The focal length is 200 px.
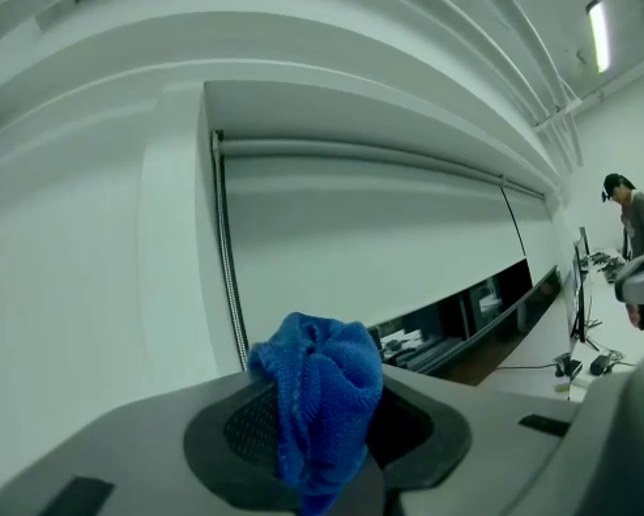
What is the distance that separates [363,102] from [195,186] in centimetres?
53.1

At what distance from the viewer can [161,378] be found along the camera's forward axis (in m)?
0.192

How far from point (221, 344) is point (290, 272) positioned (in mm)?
258

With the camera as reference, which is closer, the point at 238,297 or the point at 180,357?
the point at 180,357

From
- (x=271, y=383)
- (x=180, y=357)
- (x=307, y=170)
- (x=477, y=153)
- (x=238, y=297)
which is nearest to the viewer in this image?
(x=271, y=383)

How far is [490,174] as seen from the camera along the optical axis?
1.062m

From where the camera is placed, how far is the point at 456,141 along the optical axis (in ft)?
2.391

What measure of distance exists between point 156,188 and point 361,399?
0.367m

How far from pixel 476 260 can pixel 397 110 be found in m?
0.728

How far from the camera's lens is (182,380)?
201 millimetres

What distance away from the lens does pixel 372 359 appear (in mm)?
82

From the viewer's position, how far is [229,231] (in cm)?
47.8

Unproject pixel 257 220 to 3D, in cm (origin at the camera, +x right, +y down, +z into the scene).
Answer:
(-17.1, -10.2, 51.0)

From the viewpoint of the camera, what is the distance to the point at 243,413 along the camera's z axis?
2.41 inches

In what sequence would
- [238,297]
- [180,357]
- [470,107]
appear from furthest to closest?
1. [470,107]
2. [238,297]
3. [180,357]

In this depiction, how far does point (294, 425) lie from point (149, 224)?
0.314 metres

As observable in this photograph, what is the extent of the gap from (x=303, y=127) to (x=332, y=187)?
21.3 centimetres

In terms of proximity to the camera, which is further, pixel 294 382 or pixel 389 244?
pixel 389 244

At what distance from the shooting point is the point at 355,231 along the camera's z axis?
59.8cm

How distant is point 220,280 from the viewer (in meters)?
0.393

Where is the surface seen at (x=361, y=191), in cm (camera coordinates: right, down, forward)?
(13.3, -22.8, 64.8)

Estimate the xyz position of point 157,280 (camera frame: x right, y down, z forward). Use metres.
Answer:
(-0.223, 0.029, 0.221)

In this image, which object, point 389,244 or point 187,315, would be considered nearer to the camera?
point 187,315
